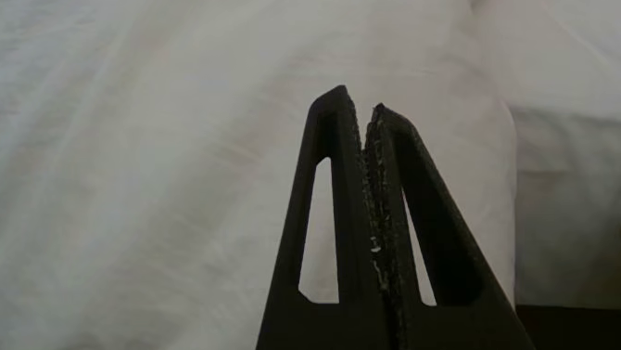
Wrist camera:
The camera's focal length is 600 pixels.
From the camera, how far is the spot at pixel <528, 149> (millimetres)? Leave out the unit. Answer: 440
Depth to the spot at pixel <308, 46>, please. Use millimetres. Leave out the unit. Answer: 346
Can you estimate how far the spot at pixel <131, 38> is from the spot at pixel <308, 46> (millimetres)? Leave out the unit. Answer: 113
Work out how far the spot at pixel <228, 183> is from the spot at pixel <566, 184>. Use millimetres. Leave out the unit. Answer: 264
